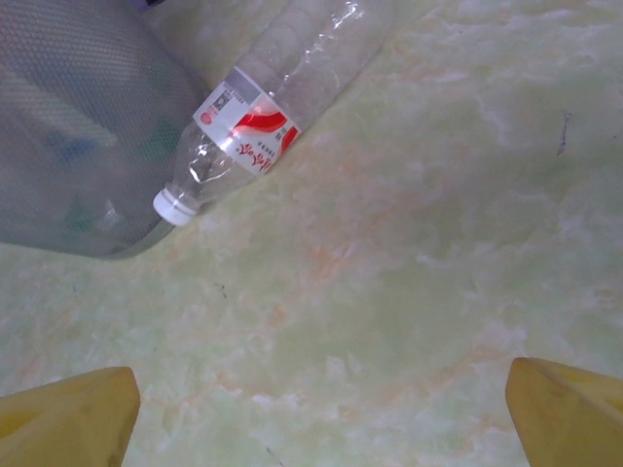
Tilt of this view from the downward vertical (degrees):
31
